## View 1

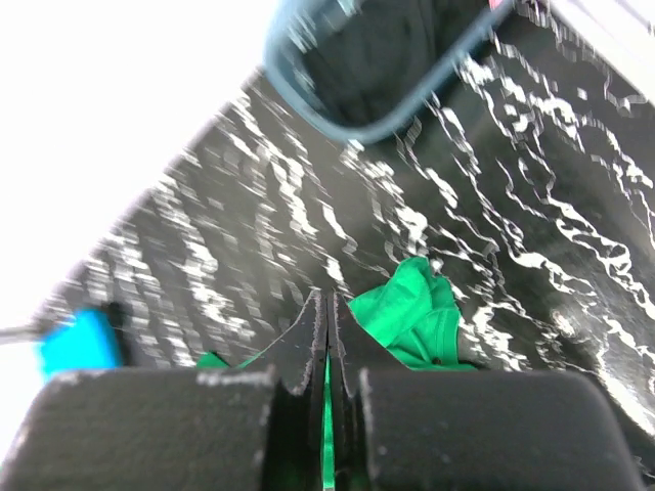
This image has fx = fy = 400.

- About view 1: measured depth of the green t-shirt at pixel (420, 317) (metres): 0.47
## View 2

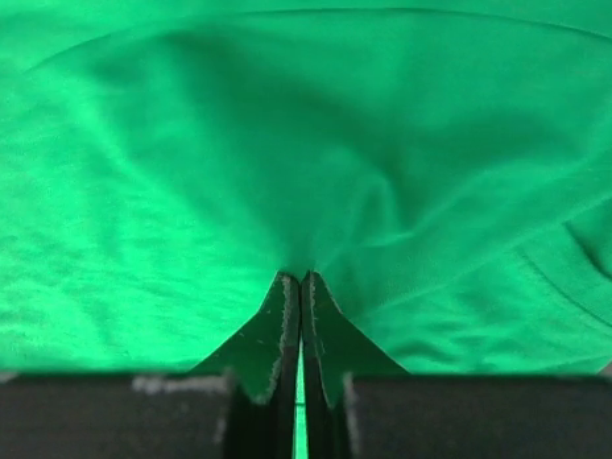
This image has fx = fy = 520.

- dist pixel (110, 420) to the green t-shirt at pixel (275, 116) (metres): 0.13
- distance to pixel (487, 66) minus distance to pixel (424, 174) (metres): -0.02
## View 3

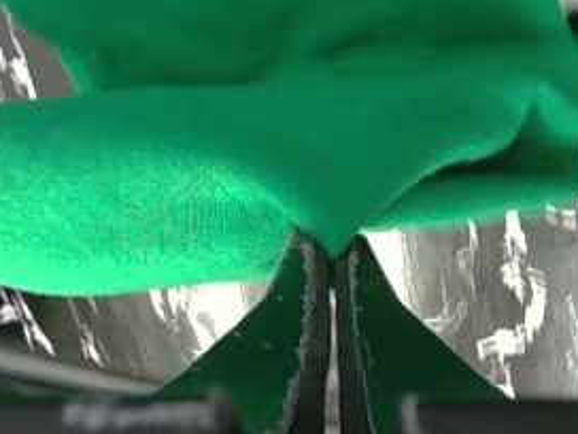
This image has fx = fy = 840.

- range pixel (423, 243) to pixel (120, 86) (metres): 0.14
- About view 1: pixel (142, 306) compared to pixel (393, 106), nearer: pixel (393, 106)
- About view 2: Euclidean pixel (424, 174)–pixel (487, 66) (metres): 0.04
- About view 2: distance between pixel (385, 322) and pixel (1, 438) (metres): 0.19
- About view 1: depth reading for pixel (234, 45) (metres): 0.58
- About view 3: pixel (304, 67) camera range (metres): 0.29
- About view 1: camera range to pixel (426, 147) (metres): 0.50
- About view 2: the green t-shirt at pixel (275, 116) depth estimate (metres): 0.16
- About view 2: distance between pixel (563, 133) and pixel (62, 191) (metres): 0.16
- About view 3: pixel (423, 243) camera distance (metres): 0.35
